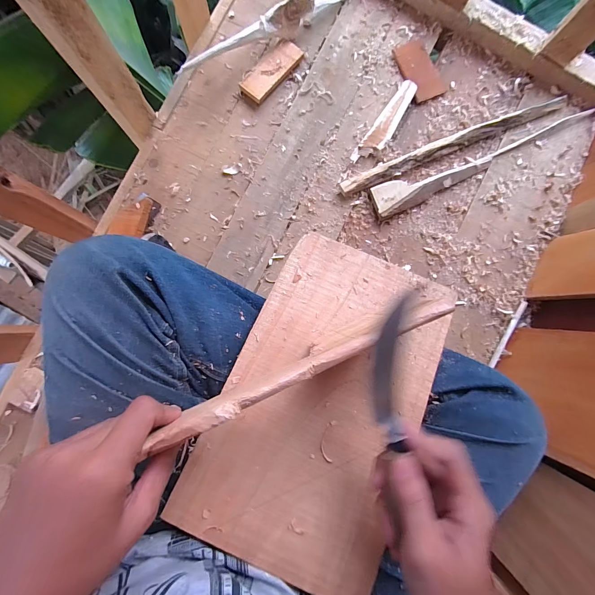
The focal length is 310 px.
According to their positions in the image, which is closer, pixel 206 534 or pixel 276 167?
pixel 206 534

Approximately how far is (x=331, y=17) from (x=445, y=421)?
0.668 meters

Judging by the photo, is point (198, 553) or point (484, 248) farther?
point (484, 248)

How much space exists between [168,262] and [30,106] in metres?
0.611

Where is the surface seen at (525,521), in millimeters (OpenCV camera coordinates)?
(268, 262, 358)

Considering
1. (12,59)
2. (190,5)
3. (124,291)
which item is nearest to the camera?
(124,291)

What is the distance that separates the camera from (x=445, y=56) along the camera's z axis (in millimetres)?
550

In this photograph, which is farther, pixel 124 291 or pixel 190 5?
pixel 190 5

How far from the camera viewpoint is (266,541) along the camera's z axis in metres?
0.279

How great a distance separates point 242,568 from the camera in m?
0.273

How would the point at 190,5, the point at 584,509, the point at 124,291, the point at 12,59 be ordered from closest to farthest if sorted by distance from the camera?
the point at 124,291 < the point at 584,509 < the point at 190,5 < the point at 12,59

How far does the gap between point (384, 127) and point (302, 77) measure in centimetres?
16.8

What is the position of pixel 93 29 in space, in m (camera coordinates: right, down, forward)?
(-0.232, -0.304, 0.346)

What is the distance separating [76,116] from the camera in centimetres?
78.5

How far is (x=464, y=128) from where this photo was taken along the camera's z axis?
54.8 centimetres

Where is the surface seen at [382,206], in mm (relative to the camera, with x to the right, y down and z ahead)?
(143, -153, 512)

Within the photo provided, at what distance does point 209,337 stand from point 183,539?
0.613ft

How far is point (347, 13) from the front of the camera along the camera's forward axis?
540 mm

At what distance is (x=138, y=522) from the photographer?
18.9cm

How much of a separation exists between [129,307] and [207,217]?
0.281m

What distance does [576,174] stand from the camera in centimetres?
54.3

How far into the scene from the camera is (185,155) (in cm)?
51.5

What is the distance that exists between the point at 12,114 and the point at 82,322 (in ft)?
2.050
